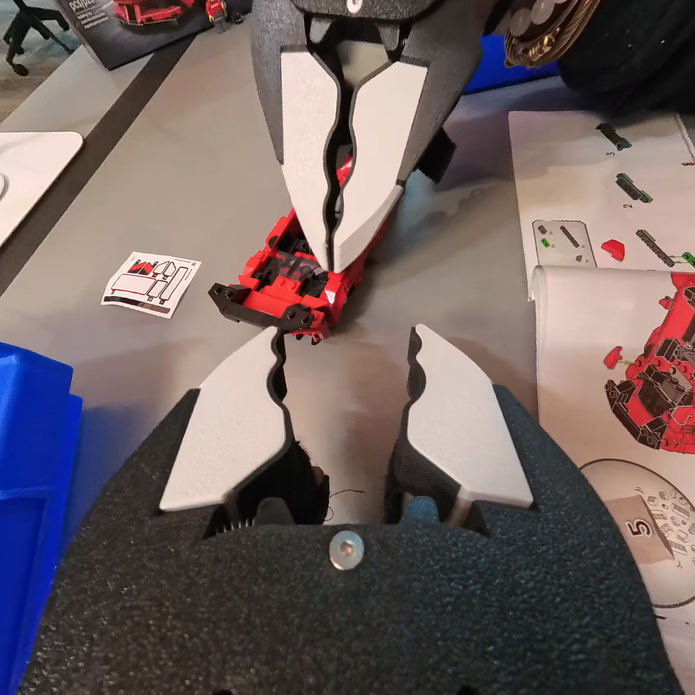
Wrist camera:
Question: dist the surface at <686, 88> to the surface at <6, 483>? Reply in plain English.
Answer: I'd say 18.0in.

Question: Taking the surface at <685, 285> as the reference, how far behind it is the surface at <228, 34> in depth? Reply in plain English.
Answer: 9.4in, approximately.

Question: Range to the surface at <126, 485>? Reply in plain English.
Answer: 2.5in from the camera.

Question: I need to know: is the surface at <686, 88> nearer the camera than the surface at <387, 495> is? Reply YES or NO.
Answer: NO

